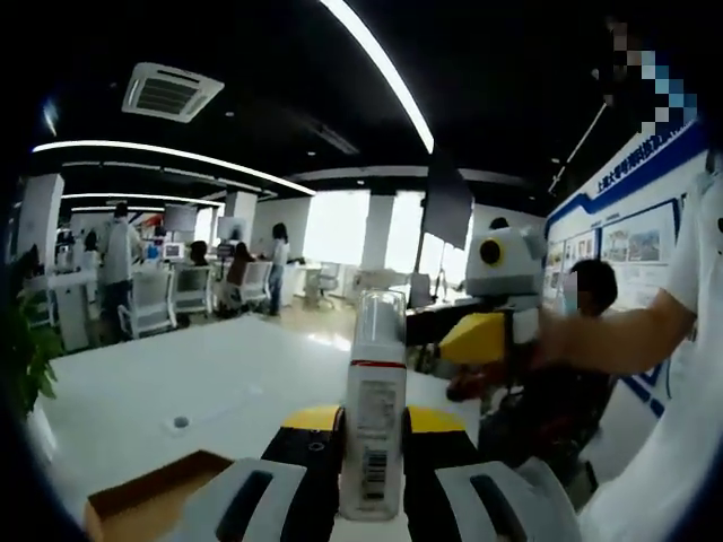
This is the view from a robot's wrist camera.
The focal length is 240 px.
distance camera to point (432, 103): 190 centimetres
distance camera to point (263, 385): 62 centimetres
distance camera to point (465, 233): 117 centimetres
distance camera to point (269, 121): 247 centimetres
distance camera to point (381, 128): 273 centimetres
